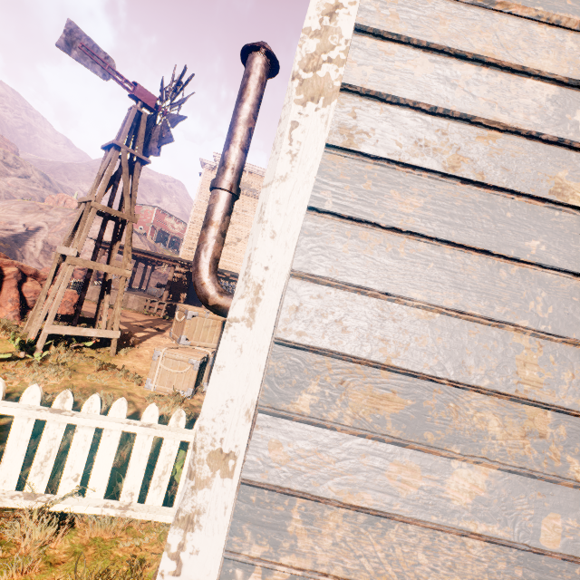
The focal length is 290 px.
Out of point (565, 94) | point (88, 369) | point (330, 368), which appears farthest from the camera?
point (88, 369)

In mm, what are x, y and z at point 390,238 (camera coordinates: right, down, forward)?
(324, -166, 938)

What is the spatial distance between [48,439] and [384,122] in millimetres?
3475

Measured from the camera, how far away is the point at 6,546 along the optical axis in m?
2.22

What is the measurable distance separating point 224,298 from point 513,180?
151 cm

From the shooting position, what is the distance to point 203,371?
6668 mm

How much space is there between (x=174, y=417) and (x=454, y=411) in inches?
103

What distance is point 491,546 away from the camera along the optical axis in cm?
88

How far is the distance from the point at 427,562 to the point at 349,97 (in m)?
1.47

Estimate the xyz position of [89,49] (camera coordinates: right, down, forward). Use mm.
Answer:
(-4834, -5795, 6984)

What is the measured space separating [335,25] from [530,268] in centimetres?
101

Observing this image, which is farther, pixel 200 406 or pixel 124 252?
pixel 124 252

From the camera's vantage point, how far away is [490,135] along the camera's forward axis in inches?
38.3

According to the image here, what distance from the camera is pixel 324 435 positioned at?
2.91 feet

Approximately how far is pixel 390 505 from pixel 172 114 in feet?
32.2

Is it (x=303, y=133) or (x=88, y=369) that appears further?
(x=88, y=369)

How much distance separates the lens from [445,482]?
0.88 m

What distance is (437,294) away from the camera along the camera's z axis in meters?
0.91

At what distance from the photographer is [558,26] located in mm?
1008

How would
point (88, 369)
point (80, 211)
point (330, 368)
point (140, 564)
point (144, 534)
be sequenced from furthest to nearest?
point (80, 211) → point (88, 369) → point (144, 534) → point (140, 564) → point (330, 368)

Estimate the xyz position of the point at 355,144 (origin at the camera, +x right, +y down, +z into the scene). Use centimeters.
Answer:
(21, -47, 94)

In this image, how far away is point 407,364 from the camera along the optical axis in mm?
894

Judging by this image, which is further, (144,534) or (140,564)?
(144,534)
